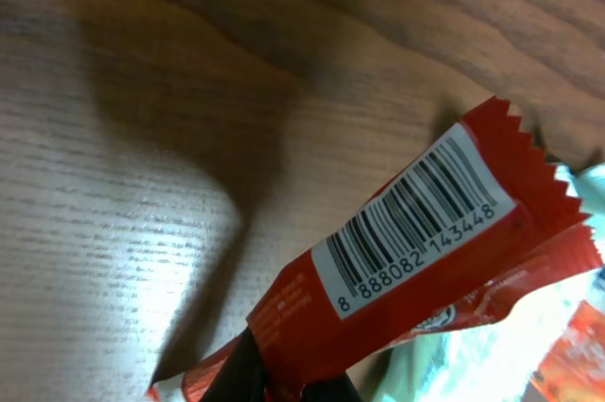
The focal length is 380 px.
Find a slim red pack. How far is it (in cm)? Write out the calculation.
Pixel: (467, 234)
Opposite edges: (255, 337), (553, 177)
Apparent span = √((553 − 255)² + (337 − 177)²) = 338 px
Actual span ≈ 6.1 cm
Distance from the camera = focal length × actual span ÷ apparent span = 380 × 6.1 ÷ 338 = 6.9 cm
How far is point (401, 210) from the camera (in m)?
0.069
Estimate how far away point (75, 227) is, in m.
0.110
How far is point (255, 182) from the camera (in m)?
0.118
